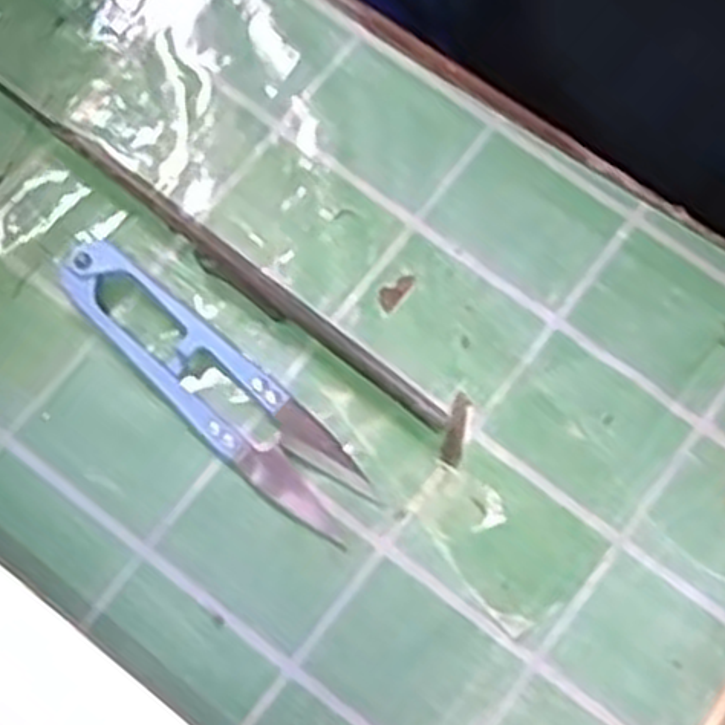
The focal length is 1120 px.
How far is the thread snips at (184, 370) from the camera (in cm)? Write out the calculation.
Opposite edges: (61, 262), (341, 528)
Actual size ≈ 10.2 cm
Size in pixels = √((341 - 61)² + (528 - 262)²) = 386 px
Depth = focal length · actual size / size in pixels = 1120 · 10.2 / 386 = 29.6 cm
